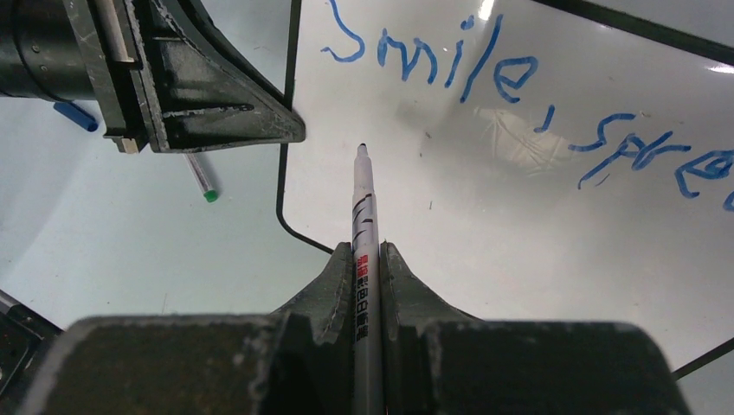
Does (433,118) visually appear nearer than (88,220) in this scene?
Yes

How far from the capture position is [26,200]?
34.9cm

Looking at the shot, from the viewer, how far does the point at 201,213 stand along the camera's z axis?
1.099 ft

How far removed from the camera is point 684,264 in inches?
7.80

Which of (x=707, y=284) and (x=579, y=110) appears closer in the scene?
(x=579, y=110)

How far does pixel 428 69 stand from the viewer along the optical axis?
0.611 feet

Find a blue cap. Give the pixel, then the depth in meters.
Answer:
(74, 117), 0.355 meters

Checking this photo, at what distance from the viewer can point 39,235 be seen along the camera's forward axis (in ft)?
1.124

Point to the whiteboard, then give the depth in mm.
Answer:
(519, 225), 221 mm

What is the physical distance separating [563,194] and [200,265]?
29.1 cm

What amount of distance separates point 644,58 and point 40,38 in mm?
275

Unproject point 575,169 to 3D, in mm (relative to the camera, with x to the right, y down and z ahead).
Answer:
(105, -20, 189)

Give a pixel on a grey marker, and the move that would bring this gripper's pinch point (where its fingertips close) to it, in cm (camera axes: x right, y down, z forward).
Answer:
(363, 207), offset (-0.2, -1.8, -0.1)

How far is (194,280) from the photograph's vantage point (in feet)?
1.071

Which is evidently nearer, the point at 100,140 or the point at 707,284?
the point at 707,284

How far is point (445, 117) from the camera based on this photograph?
19.8 centimetres

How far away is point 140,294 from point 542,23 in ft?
1.182

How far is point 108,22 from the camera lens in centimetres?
17.2

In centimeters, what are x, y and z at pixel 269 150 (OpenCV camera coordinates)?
(-9.2, -5.3, 33.9)

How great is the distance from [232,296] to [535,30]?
0.294m

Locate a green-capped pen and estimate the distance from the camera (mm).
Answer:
(201, 180), 336 mm
